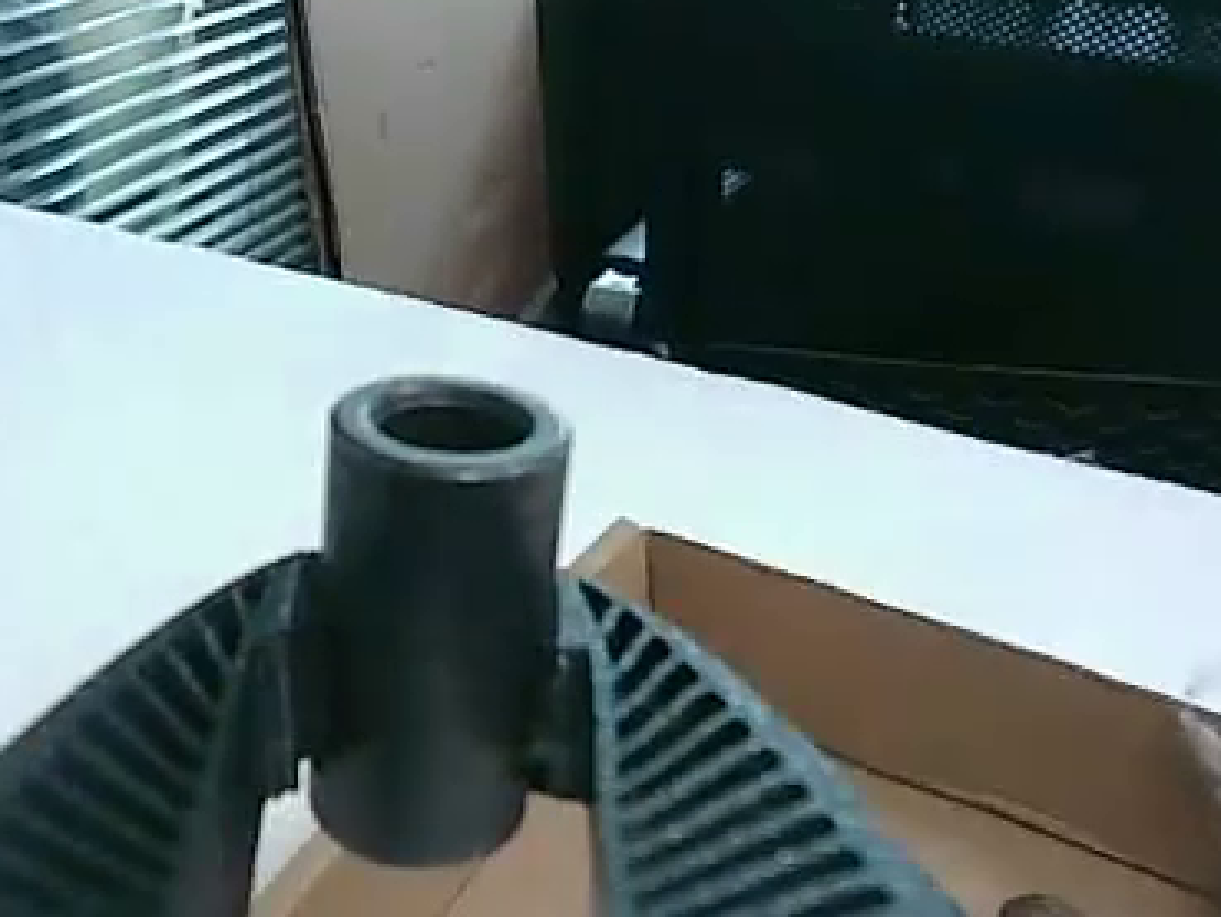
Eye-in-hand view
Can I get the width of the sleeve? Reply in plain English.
I'd put it at 2 cm.
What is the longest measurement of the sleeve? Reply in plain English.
Roughly 4 cm at its longest.
